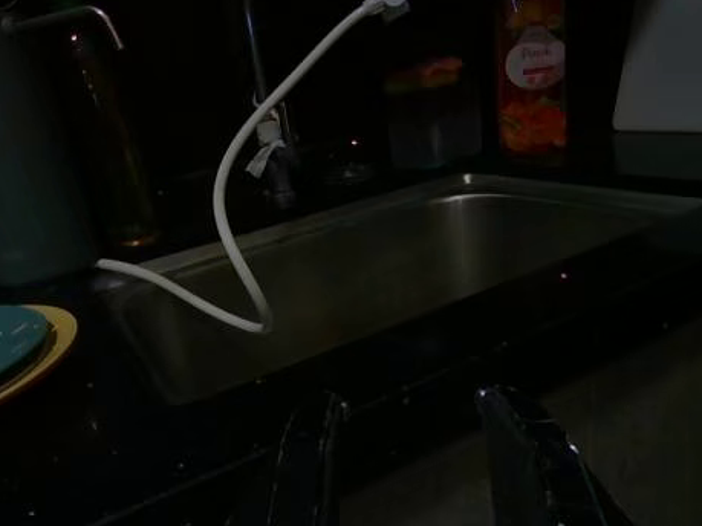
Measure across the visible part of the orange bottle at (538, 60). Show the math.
Actual span ≈ 8.3 cm
Endpoints: (497, 60), (563, 60)
Span in pixels = 563 - 497 = 66 px
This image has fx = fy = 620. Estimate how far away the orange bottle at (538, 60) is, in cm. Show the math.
Depth = focal length · actual span / span in pixels = 620 · 8.3 / 66 = 78.0 cm
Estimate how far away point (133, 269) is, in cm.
64.3
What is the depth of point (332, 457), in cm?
8.7
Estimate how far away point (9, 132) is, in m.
0.547
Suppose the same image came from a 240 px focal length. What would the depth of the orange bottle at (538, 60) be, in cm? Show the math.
Depth = focal length · actual span / span in pixels = 240 · 8.3 / 66 = 30.2 cm
